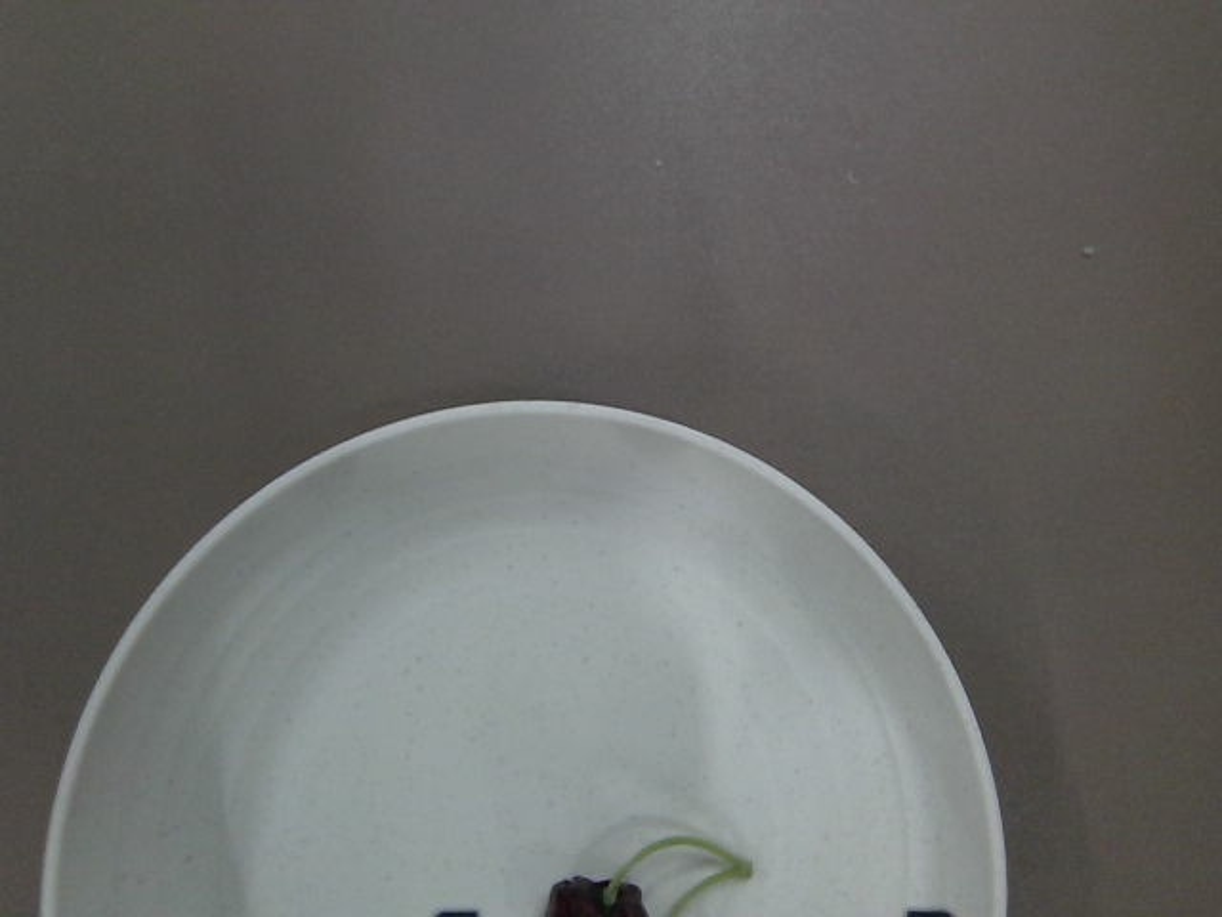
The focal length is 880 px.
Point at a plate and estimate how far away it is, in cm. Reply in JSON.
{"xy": [382, 631], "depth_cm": 20.8}
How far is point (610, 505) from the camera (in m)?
0.211
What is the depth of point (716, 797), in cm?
20.8
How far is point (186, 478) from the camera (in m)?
0.218
